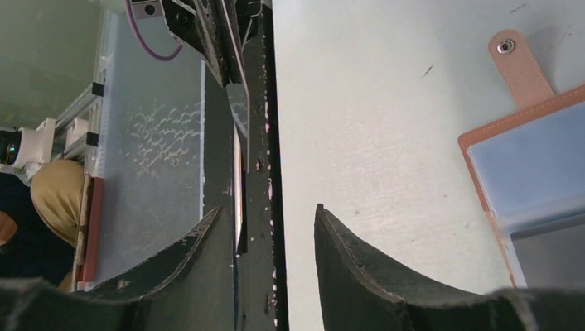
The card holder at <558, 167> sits 22.5 cm from the camera.
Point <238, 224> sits 41.5 cm from the camera.
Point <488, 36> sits 27.9 cm from the camera.
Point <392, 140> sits 31.3 cm from the camera.
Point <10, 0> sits 113.3 cm from the camera.
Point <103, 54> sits 84.8 cm from the camera.
